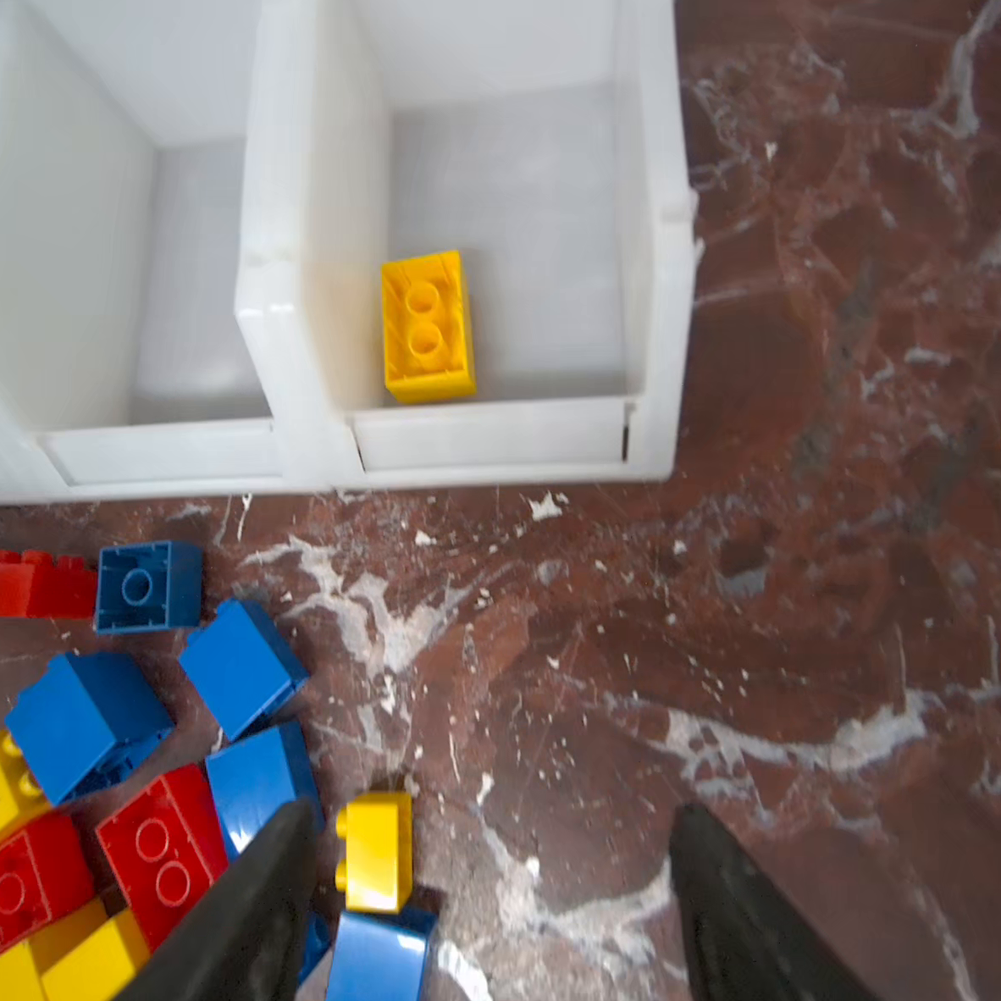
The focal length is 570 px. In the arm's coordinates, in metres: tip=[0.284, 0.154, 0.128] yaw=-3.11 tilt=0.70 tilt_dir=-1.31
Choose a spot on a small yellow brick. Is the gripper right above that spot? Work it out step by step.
Small yellow brick: at (373, 851)
Spot straight below the gripper: (542, 720)
Error right in the image: about -0.058 m
Error up in the image: about -0.039 m
Image right, in the arm's axes = (cos(yaw), sin(yaw)) = (cos(-3.11), sin(-3.11)) = (-1.000, -0.032)
Image up, in the arm's axes = (-sin(yaw), cos(yaw)) = (0.032, -1.000)
Move = error right * image right + error up * image up = -0.058 * (-1.000, -0.032) + (-0.039) * (0.032, -1.000) = (0.057, 0.041) m
Target = tip + move = (0.284, 0.154) + (0.057, 0.041) = (0.341, 0.195) m
Distance to move = sqrt(0.057^2 + 0.041^2) = 0.070 m
Lined up (within 0.02 m)? 0.070 >= 0.02, so no
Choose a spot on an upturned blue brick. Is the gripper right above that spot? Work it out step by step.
Upturned blue brick: at (147, 588)
Spot straight below the gripper: (542, 720)
Error right in the image: about -0.161 m
Error up in the image: about 0.047 m
Image right, in the arm's axes = (cos(yaw), sin(yaw)) = (cos(-3.11), sin(-3.11)) = (-1.000, -0.032)
Image up, in the arm's axes = (-sin(yaw), cos(yaw)) = (0.032, -1.000)
Move = error right * image right + error up * image up = -0.161 * (-1.000, -0.032) + 0.047 * (0.032, -1.000) = (0.163, -0.042) m
Target = tip + move = (0.284, 0.154) + (0.163, -0.042) = (0.447, 0.112) m
Distance to move = sqrt(0.163^2 + (-0.042)^2) = 0.168 m
Lined up (within 0.02 m)? 0.168 >= 0.02, so no
